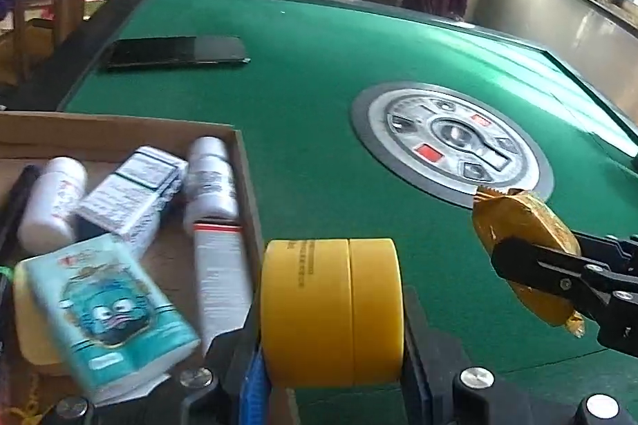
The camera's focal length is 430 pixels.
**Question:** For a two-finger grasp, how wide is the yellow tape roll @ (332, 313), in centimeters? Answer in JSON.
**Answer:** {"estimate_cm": 3.2}

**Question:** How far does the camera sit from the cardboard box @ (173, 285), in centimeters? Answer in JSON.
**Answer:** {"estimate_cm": 22.5}

